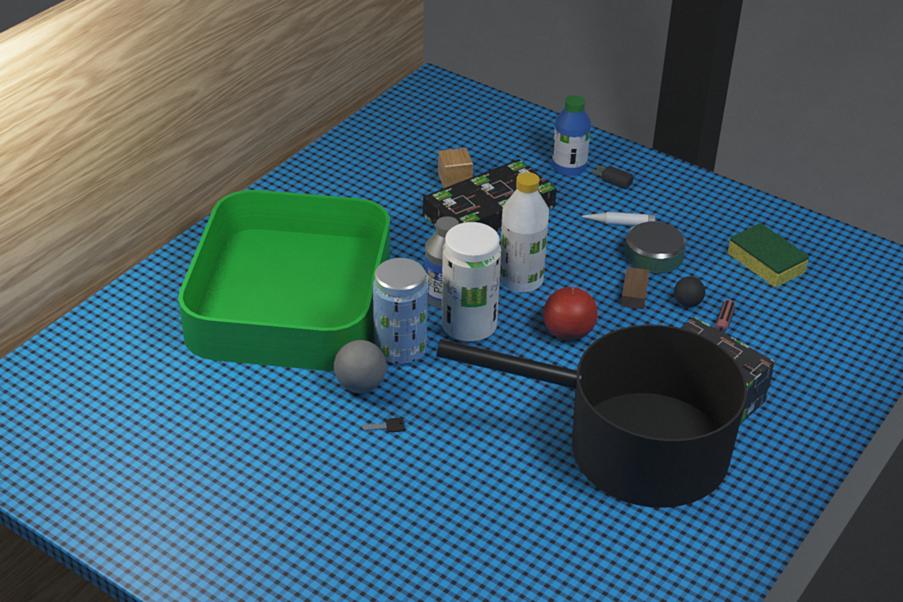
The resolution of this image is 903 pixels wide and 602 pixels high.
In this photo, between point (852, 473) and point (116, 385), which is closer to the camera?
point (852, 473)

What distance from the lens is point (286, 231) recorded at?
80.87 inches

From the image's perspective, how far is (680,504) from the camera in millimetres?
1665

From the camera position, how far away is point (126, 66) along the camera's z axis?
184.5 centimetres

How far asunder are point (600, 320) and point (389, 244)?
31.5 centimetres

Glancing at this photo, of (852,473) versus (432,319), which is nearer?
(852,473)

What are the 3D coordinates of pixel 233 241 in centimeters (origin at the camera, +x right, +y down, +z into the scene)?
(-31.4, -8.6, 203.4)

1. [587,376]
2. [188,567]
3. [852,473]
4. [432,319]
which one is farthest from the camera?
[432,319]

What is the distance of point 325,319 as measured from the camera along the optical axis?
75.05 inches

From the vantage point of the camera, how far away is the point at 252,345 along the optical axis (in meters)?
1.818

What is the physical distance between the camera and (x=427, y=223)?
208.2 centimetres

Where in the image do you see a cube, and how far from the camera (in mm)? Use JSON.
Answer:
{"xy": [454, 166], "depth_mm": 2123}

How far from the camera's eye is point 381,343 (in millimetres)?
1829

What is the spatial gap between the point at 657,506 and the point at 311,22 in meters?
0.936

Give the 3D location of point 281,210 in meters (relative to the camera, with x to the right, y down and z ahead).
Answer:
(-0.244, -0.130, 2.030)

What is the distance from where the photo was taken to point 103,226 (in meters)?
1.930

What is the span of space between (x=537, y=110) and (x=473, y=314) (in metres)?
0.594

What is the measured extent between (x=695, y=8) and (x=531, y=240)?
150.7 cm

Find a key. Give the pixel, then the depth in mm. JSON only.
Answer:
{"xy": [389, 425], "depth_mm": 1756}
